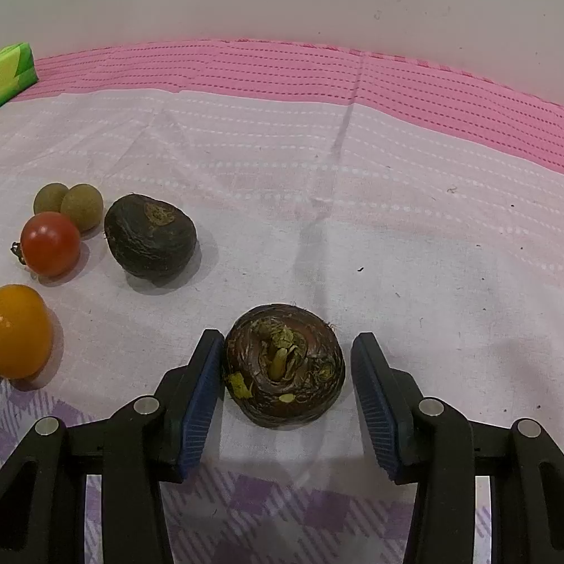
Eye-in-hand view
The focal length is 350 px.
- How wide does the dark wrinkled fruit at 283,363 measure? In m, please. Number only.
= 0.038
- How far does the camera sit from the dark wrinkled fruit at 283,363? In m, please. Number only.
= 0.098
- How far does the red tomato at 50,237 lie from the point of view of this shot? In m, please. Number only.
= 0.129
- How far apart, point to point, are the dark wrinkled fruit at 283,363 and the red tomato at 50,237? In m, please. Number only.
= 0.117
